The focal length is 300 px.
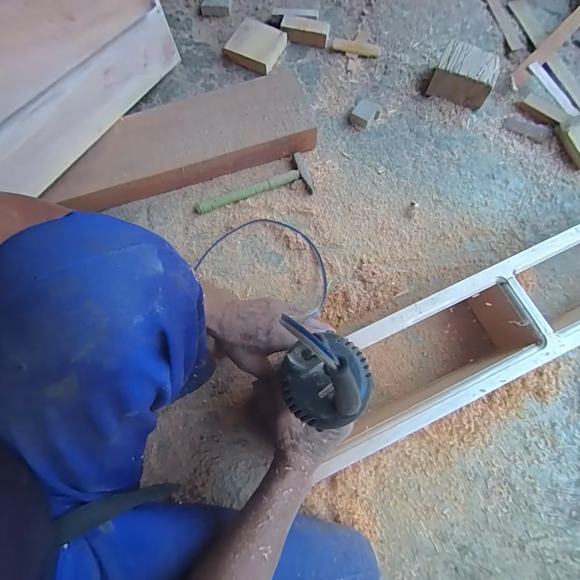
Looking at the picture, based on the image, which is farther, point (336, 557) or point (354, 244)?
point (354, 244)

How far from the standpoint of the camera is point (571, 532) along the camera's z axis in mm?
459

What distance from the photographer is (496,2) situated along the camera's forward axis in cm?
75.9

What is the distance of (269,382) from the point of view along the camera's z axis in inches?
14.84

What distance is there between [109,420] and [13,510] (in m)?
0.096

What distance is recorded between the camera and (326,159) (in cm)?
64.6

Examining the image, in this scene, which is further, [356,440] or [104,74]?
[104,74]

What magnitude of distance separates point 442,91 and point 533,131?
20.6 cm

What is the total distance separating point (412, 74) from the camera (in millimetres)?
693

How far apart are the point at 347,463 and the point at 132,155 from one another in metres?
0.629

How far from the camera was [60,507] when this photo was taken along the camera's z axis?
29.3 cm

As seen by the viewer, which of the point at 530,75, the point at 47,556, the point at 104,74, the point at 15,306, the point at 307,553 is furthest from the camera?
the point at 530,75

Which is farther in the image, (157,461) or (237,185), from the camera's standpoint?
(237,185)

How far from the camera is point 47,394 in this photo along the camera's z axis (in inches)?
7.06

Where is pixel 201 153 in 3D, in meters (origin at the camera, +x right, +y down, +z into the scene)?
(-0.171, -0.262, 0.584)

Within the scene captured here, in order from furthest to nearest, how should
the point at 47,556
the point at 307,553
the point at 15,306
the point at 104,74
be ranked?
the point at 104,74
the point at 307,553
the point at 47,556
the point at 15,306

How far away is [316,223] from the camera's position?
0.606 meters

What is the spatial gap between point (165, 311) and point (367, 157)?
1.939 ft

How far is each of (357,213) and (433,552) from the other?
579mm

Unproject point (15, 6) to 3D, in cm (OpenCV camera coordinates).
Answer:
(-36.8, -38.1, 40.8)

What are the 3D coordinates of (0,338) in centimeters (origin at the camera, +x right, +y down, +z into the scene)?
(-15.3, 2.6, 16.0)

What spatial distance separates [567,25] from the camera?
26.10 inches

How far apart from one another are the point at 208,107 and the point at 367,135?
33.5cm
